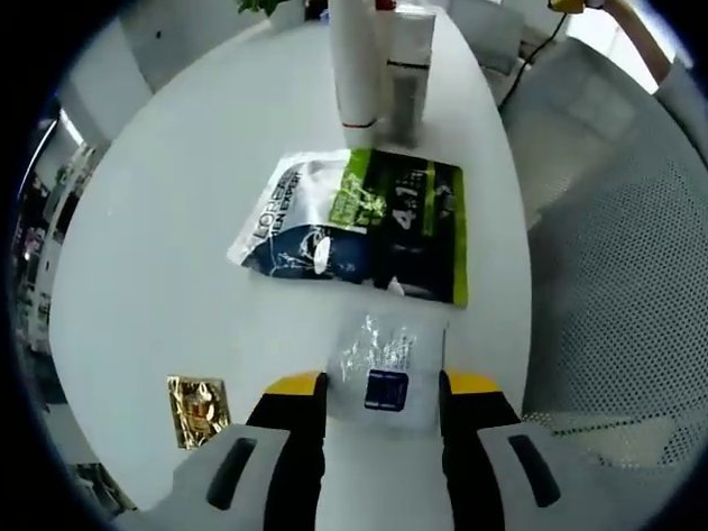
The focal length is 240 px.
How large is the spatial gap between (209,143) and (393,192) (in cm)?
24.4

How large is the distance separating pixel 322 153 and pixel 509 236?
16.7 cm

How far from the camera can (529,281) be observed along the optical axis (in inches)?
5.34

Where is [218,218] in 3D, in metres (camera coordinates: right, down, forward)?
(-0.119, -0.041, 0.180)

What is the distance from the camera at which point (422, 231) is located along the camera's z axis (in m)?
0.152

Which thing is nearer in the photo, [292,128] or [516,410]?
[516,410]

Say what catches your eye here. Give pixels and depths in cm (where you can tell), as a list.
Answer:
- white table (162, 220)
- gold sachet (198, 409): 12.6 cm
- pale bottle (406, 74): 11.7 cm
- white tube (355, 63)
- small clear sachet (386, 372)
- mesh chair (622, 299)

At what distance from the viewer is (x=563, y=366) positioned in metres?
0.112

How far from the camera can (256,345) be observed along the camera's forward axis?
0.462ft

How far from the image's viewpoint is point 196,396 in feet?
0.427

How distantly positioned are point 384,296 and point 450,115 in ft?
0.679

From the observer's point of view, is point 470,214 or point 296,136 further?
point 296,136

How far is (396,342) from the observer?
13.3cm

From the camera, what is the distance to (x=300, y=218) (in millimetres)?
164

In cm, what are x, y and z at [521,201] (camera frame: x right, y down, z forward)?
(13.9, -5.6, 15.8)

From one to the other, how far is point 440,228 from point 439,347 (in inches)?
3.09

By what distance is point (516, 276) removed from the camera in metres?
0.138

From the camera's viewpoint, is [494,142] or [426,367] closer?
[426,367]
